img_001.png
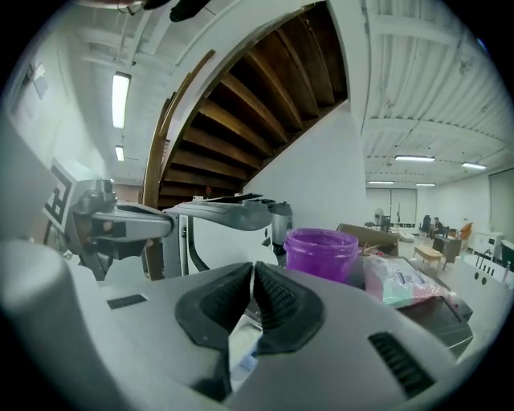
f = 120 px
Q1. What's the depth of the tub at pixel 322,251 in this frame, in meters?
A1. About 0.19 m.

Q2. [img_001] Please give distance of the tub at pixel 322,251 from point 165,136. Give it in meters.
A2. Straight line: 1.71 m.

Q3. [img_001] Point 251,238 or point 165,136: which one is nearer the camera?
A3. Closer: point 251,238

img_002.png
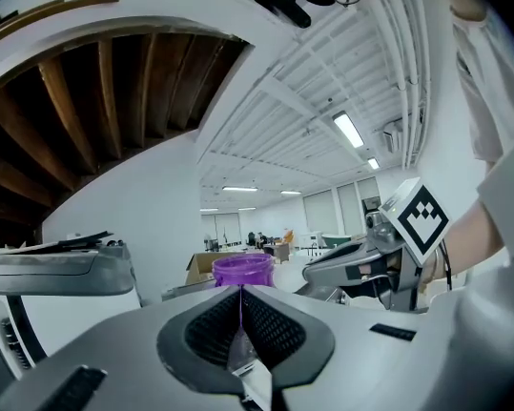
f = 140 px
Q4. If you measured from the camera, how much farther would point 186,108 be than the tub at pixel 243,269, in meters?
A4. I'd say 0.95 m.

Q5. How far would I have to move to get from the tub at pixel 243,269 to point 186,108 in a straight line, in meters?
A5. Straight line: 1.68 m.

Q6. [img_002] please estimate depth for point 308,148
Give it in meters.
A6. 2.98 m from the camera.

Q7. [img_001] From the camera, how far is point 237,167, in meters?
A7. 1.76 m.

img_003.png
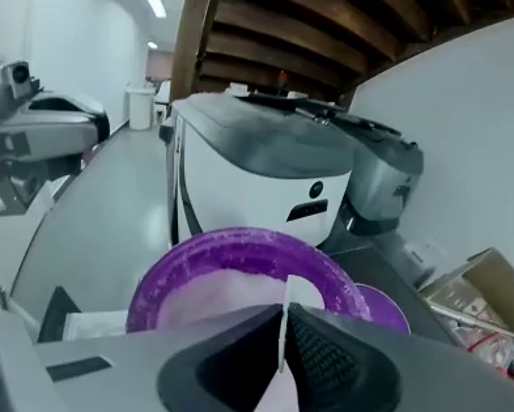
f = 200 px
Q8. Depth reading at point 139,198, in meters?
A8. Around 1.70 m.

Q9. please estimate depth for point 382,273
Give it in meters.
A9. Close to 0.38 m.

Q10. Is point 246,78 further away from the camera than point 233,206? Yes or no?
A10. yes

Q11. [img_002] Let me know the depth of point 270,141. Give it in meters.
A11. Maybe 2.59 m.

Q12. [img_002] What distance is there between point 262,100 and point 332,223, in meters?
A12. ~5.03 m

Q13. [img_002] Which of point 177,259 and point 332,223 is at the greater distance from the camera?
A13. Point 332,223 is farther.

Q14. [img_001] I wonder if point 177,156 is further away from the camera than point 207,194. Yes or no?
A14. no

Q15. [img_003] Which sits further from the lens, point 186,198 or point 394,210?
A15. Point 394,210 lies farther out.

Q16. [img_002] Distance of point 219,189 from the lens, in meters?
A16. About 4.20 m.

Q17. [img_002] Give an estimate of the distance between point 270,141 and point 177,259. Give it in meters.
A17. approx 2.47 m

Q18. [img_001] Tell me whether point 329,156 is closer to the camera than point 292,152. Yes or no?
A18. yes

